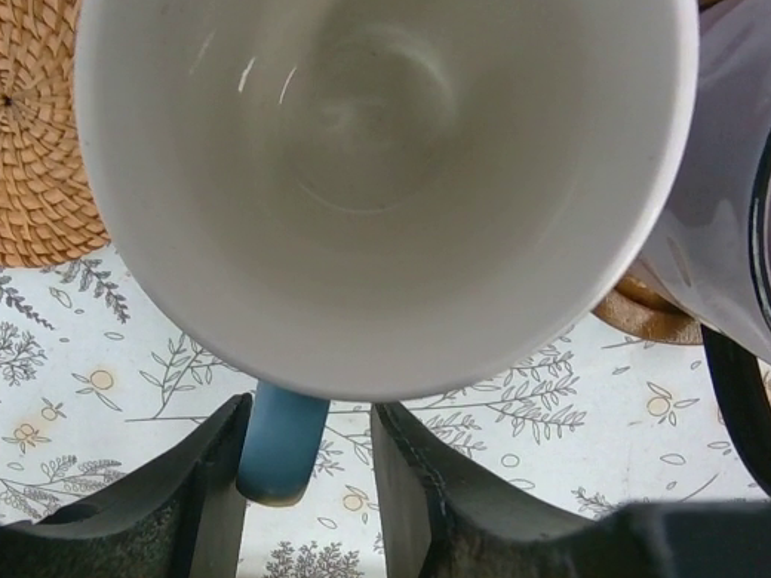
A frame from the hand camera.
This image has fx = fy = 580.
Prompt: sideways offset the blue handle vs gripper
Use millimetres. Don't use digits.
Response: left five millimetres

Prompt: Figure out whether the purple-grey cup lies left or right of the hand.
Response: right

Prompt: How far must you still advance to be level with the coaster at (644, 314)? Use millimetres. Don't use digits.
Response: forty-two millimetres

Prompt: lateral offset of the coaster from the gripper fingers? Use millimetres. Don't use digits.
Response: right one hundred five millimetres

